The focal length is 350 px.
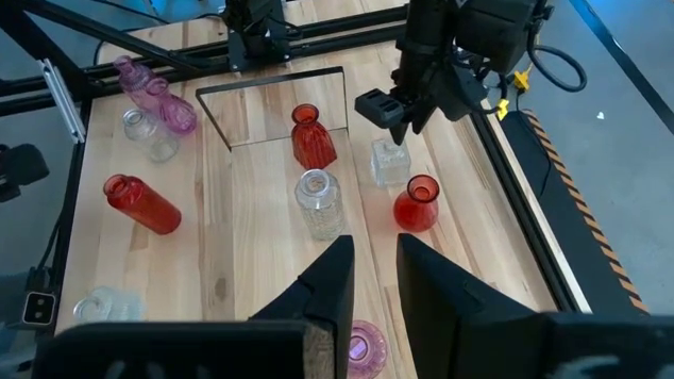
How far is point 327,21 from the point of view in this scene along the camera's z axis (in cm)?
75.6

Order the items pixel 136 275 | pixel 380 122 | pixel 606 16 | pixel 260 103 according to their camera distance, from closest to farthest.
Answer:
pixel 380 122, pixel 136 275, pixel 260 103, pixel 606 16

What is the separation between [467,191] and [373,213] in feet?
0.526

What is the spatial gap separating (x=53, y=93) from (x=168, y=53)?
0.710 feet

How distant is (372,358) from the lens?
0.419m

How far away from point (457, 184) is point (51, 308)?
657 mm

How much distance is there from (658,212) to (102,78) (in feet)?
6.502

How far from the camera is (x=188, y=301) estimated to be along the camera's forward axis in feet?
1.712

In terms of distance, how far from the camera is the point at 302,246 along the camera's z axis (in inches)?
19.75

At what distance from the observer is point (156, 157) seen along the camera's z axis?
2.046ft

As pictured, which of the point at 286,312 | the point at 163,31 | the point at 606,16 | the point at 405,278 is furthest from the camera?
the point at 606,16

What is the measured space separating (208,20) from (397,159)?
0.579 metres

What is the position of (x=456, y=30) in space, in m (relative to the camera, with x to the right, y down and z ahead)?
(0.128, -0.170, 0.365)

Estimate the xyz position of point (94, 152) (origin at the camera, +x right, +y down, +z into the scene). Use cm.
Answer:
(-46.0, -6.9, 65.5)

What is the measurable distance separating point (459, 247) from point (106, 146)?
2.181 ft

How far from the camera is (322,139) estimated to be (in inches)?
20.15

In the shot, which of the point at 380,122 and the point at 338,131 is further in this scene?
the point at 338,131

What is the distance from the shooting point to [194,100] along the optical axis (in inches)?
27.38

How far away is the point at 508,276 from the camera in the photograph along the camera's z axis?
505mm

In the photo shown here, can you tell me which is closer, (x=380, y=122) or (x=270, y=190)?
(x=380, y=122)

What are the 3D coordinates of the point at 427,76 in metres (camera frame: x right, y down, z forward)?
(0.108, -0.134, 0.406)

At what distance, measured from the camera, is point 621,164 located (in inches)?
59.33

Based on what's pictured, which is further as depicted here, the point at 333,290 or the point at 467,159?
the point at 467,159
